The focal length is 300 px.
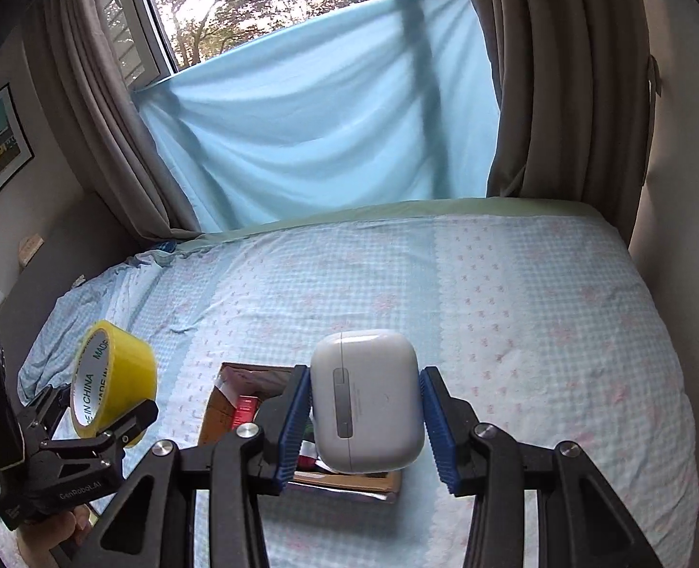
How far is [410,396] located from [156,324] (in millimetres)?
943

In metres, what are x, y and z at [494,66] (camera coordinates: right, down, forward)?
(0.350, -0.551, 0.515)

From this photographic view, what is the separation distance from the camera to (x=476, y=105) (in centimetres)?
72.9

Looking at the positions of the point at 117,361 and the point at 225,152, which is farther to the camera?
the point at 225,152

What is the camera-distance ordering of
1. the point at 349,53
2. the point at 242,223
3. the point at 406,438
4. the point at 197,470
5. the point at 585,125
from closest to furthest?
the point at 197,470 < the point at 406,438 < the point at 585,125 < the point at 349,53 < the point at 242,223

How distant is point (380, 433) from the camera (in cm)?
9.2

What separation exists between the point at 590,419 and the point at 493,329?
245 mm

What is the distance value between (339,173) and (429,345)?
0.745m

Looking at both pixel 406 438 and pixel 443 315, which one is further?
pixel 443 315

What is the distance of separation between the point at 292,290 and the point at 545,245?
0.609 metres

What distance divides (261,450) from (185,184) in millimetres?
1419

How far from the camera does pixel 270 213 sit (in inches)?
47.59

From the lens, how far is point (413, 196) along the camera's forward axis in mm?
1028

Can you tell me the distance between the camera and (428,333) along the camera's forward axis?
518 millimetres

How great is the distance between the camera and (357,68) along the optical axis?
720 mm

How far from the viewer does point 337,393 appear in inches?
3.95

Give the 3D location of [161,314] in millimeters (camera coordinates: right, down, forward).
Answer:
(-612, 90, 809)

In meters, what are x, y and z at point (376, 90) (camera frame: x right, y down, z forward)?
(0.075, -0.602, 0.765)

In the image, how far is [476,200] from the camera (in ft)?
2.421

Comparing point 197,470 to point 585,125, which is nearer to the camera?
point 197,470

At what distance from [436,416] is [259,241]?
87.6cm

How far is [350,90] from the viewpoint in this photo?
2.562 ft

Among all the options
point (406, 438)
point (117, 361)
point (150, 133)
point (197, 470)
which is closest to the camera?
point (197, 470)
